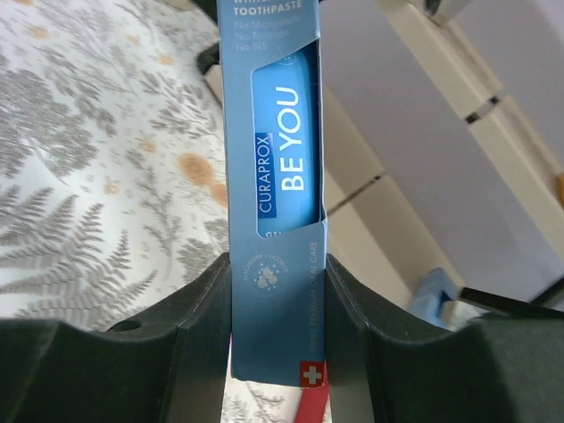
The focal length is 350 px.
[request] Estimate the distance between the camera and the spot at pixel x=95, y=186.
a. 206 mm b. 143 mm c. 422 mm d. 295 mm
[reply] d. 295 mm
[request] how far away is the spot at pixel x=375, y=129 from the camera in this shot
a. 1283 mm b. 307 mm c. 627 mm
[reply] c. 627 mm
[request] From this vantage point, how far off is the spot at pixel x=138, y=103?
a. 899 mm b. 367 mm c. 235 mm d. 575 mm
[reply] b. 367 mm
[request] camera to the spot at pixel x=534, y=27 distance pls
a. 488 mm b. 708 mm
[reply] a. 488 mm
